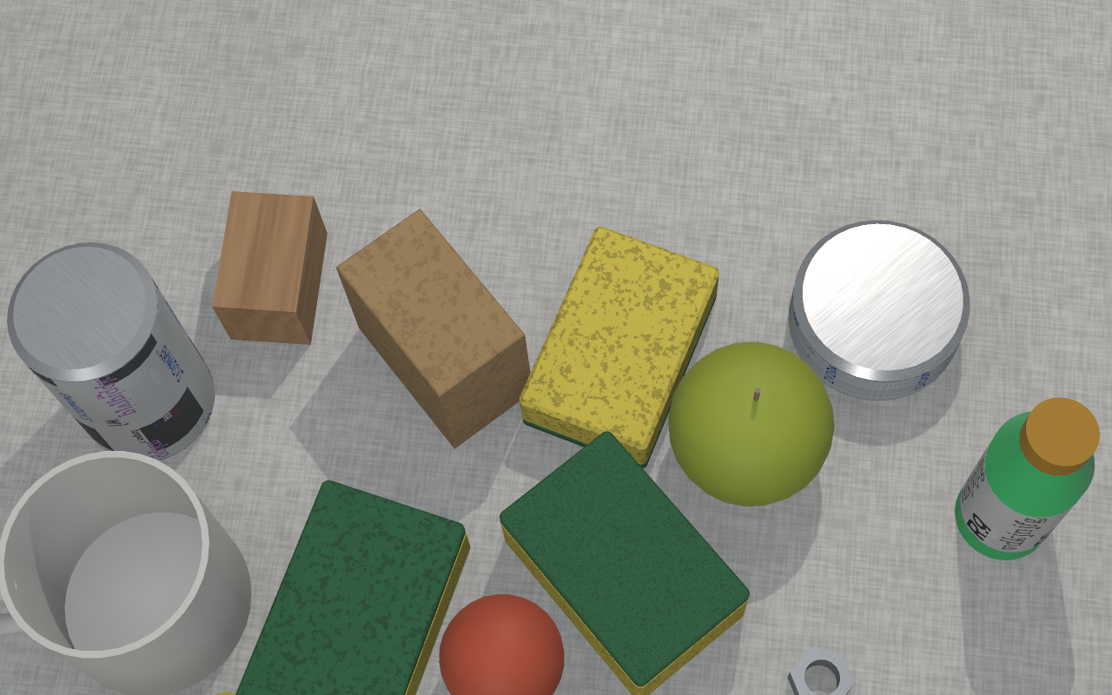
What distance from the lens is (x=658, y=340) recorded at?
2.728ft

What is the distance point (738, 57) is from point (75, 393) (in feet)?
1.286

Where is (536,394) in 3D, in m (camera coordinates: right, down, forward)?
(-0.009, 0.023, 0.824)

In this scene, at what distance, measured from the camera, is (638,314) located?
2.746ft

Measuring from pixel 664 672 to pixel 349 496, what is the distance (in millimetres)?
167

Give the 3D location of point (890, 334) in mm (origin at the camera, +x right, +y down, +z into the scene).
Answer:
(160, -6, 825)

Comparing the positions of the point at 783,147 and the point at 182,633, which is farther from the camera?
the point at 783,147

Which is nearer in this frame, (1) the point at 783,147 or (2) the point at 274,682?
(2) the point at 274,682

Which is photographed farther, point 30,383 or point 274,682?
point 30,383

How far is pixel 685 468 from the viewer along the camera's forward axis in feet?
2.629

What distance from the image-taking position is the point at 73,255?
2.494ft

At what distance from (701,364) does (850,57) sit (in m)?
0.222

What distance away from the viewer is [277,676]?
777mm

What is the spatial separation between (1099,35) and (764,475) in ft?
1.083

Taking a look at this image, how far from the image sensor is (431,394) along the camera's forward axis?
0.797 m

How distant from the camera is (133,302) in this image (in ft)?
2.463

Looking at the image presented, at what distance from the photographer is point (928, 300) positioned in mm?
831
